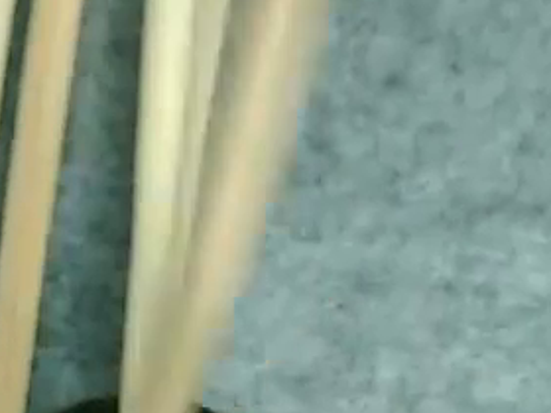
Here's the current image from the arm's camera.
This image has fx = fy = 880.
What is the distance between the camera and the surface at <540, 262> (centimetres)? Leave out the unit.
12.3
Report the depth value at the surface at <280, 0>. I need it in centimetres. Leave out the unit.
10.6
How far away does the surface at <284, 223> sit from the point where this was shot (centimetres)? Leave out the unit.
11.5
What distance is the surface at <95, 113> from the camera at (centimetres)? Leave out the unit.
10.8
